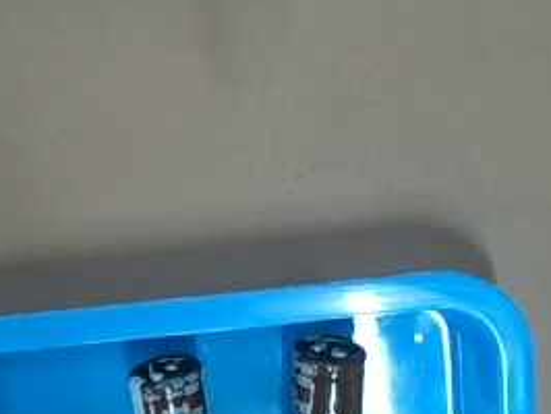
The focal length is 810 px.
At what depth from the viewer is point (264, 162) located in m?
0.32

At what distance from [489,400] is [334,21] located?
161 millimetres

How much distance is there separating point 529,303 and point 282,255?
0.344 feet

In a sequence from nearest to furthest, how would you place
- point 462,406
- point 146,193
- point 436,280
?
point 436,280
point 146,193
point 462,406

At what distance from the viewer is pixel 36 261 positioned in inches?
12.81

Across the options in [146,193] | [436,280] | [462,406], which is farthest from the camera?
[462,406]

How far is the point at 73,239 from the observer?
0.32m

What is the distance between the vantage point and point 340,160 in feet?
1.06

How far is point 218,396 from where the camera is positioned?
0.34 meters

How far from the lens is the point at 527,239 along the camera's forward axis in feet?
1.09

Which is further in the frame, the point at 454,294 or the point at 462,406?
the point at 462,406

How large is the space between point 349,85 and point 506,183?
7.5cm

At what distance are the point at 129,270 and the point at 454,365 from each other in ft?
0.47

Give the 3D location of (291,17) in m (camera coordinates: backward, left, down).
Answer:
(-0.309, -0.006, -0.072)

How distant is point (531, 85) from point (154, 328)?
6.82 inches

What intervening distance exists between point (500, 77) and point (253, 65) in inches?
3.77

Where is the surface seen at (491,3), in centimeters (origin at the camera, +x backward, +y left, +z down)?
(-31.2, -8.2, -7.8)

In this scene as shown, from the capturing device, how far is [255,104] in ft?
1.04

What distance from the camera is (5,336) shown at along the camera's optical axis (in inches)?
11.74

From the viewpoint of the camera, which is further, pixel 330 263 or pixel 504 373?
pixel 330 263

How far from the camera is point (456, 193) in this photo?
32.8 centimetres

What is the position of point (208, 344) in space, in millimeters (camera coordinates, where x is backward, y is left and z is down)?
(-336, 29, 58)
